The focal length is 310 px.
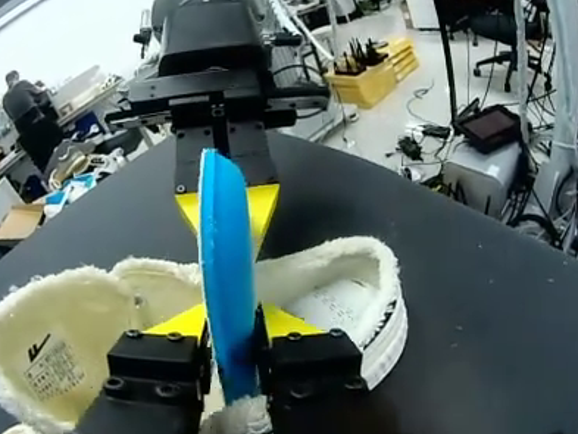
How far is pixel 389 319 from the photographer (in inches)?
5.46

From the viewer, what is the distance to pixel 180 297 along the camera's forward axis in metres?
0.136

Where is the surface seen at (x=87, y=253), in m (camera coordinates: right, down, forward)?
(-0.256, 0.053, 0.339)

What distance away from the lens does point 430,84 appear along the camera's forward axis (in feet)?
6.834

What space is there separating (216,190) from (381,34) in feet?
14.662

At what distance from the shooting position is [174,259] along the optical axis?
27.9 cm

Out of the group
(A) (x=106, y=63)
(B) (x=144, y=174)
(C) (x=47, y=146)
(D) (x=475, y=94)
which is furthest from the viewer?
(A) (x=106, y=63)

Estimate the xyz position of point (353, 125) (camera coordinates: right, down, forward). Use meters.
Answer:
(0.438, -0.587, 1.956)

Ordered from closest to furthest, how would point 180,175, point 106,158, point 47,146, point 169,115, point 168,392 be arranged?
point 168,392 → point 180,175 → point 169,115 → point 106,158 → point 47,146

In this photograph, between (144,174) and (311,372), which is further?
(144,174)

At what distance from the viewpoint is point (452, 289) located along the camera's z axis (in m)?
0.174

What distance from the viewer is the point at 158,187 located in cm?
41.0

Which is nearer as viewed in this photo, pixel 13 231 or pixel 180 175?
pixel 180 175

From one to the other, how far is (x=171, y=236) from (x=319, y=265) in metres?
0.196

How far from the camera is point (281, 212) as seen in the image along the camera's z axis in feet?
0.932

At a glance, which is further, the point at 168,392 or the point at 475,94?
the point at 475,94

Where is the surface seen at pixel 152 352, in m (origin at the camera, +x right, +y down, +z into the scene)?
(-0.036, 0.038, 0.073)

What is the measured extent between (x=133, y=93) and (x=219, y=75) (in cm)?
5.1

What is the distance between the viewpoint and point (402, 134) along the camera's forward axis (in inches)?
67.02

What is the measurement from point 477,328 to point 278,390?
0.456 feet

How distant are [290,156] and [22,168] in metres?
4.334

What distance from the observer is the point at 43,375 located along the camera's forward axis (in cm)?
8.6

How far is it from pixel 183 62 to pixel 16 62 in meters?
4.703
